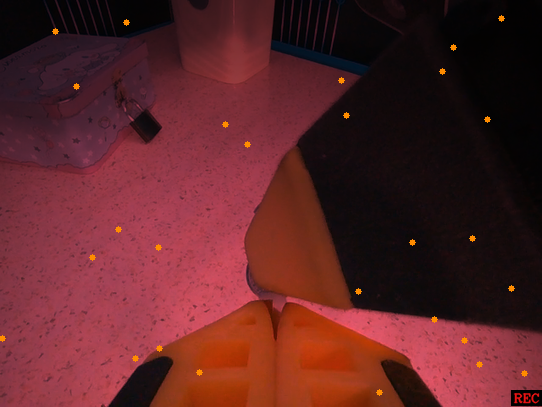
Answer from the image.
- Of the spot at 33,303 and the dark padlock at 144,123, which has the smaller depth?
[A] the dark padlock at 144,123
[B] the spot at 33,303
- [B]
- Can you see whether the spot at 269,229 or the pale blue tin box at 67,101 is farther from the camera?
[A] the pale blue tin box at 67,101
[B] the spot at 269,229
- [A]
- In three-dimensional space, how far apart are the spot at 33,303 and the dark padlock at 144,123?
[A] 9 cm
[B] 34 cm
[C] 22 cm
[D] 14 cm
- [C]
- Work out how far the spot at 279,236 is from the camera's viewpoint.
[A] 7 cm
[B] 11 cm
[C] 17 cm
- [A]
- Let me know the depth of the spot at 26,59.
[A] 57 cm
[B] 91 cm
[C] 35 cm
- [C]
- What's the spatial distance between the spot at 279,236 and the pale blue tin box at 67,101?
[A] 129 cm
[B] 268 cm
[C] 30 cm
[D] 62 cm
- [C]
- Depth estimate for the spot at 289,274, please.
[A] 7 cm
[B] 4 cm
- [A]
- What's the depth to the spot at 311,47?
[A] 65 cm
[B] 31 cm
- [A]
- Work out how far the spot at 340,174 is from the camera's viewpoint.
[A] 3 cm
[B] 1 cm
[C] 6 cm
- [C]
